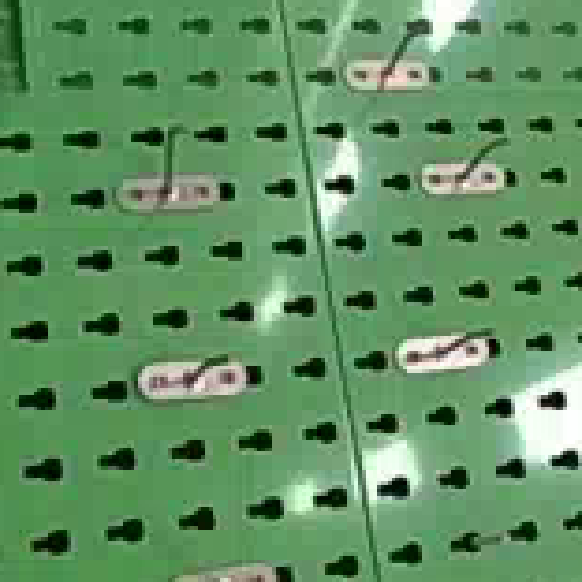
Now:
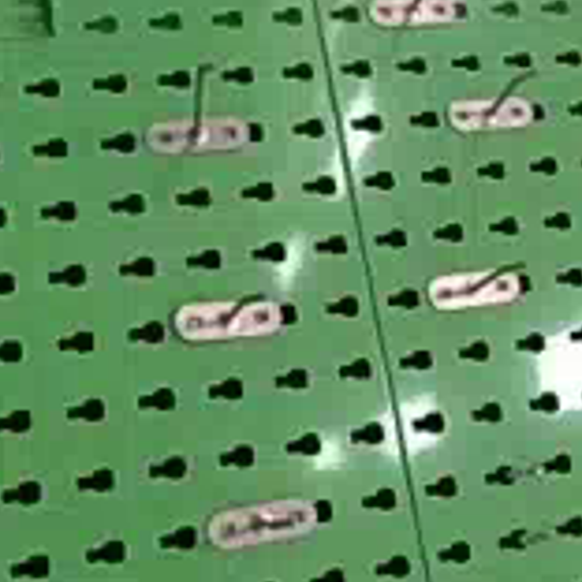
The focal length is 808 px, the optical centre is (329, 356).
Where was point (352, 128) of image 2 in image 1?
[324, 189]
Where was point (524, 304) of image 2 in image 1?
[493, 368]
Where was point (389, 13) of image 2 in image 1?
[364, 76]
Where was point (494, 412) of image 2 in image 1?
[460, 477]
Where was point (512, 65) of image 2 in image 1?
[486, 130]
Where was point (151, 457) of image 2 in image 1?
[108, 519]
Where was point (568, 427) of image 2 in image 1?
[536, 493]
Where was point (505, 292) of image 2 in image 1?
[474, 356]
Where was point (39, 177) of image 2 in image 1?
[6, 231]
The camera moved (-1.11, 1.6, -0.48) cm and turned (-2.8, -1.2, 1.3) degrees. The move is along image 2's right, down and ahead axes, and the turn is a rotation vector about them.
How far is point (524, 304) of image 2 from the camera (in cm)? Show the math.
In image 1: (493, 368)
Lens distortion: small
With the camera's turn undone = (493, 368) rotated by (2.8, 1.2, -1.3) degrees = (511, 325)
Parallax in y = 325 - 304 = 21 px
Pixels from centre = 325 - 356 = -31 px
Depth = (focal length × move down - pixels from centre × move ahead) / parallax = (808 × 1.6 - (-31) × (-0.48)) / 21 = (1292.8 - 14.88) / 21 = 1277.92 / 21 = 60.9 cm
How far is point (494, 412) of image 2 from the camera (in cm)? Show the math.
In image 1: (460, 477)
Lens distortion: small
With the camera's turn undone = (460, 477) rotated by (2.8, 1.2, -1.3) degrees = (479, 434)
Parallax in y = 434 - 412 = 22 px
Pixels from centre = 434 - 356 = 78 px
Depth = (focal length × move down - pixels from centre × move ahead) / parallax = (808 × 1.6 - 78 × (-0.48)) / 22 = (1292.8 - (-37.44)) / 22 = 1330.24 / 22 = 60.5 cm
